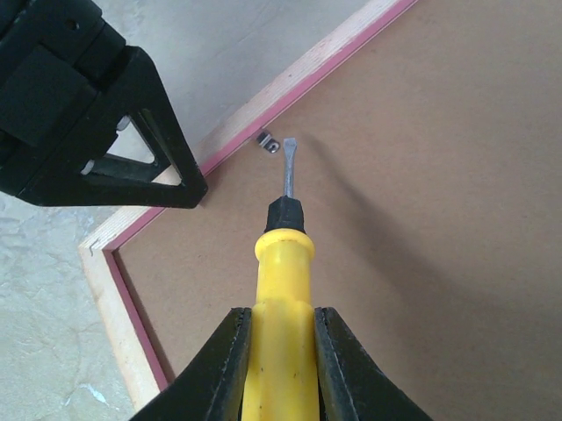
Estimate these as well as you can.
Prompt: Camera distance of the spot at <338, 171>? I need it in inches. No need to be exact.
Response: Depth: 7 in.

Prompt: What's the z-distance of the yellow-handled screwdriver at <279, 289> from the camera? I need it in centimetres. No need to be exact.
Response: It's 9 cm away.

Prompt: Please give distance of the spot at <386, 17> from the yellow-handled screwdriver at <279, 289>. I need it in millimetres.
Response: Best guess: 176 mm.

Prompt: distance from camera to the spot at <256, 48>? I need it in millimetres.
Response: It's 237 mm away.

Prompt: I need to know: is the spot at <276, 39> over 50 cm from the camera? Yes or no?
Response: no

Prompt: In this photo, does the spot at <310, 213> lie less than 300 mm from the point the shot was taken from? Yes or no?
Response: yes

